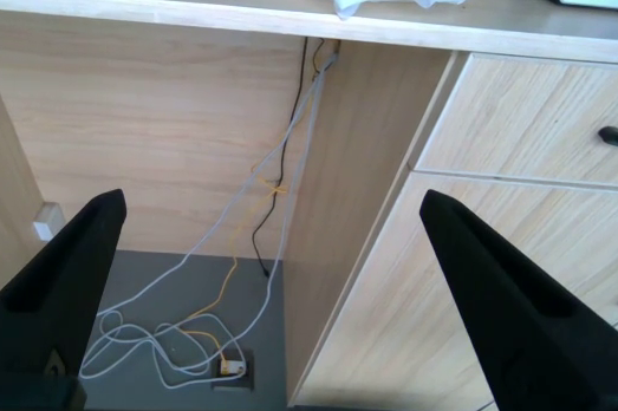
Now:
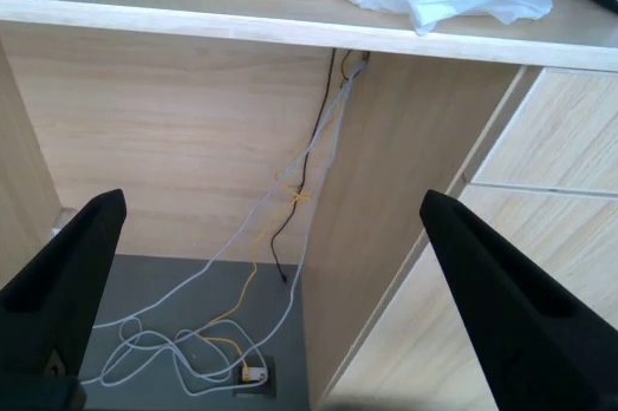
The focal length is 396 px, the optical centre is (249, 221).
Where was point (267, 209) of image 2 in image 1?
[247, 203]
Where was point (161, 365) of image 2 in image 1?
[140, 358]
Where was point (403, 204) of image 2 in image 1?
[362, 195]
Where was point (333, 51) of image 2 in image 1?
[304, 44]
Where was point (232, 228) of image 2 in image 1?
[213, 222]
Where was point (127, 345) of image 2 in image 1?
[106, 338]
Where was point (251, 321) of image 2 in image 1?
[230, 315]
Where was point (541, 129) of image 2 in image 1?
[476, 115]
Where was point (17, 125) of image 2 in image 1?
out of view
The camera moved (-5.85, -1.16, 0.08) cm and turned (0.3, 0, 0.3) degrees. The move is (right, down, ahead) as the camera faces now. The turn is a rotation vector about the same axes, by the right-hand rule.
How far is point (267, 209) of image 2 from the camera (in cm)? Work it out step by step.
In image 1: (247, 203)
Lens distortion: small
Corrected for the turn = (247, 203) rotated by (-0.3, 0, -0.3) degrees = (247, 205)
Disparity in x = 247 - 267 = -20 px
Pixels from centre = 247 - 249 = -2 px
Depth = (focal length × move right - pixels from centre × move ahead) / disparity = (396 × (-5.85) - (-2) × 0.08) / (-20) = (-2316.6 - (-0.16)) / (-20) = -2316.44 / (-20) = 115.8 cm
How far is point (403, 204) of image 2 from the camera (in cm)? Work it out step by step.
In image 1: (362, 195)
Lens distortion: small
Corrected for the turn = (362, 195) rotated by (-0.3, 0, -0.3) degrees = (362, 196)
Disparity in x = 362 - 403 = -41 px
Pixels from centre = 362 - 249 = 113 px
Depth = (focal length × move right - pixels from centre × move ahead) / disparity = (396 × (-5.85) - 113 × 0.08) / (-41) = (-2316.6 - 9.04) / (-41) = -2325.64 / (-41) = 56.7 cm
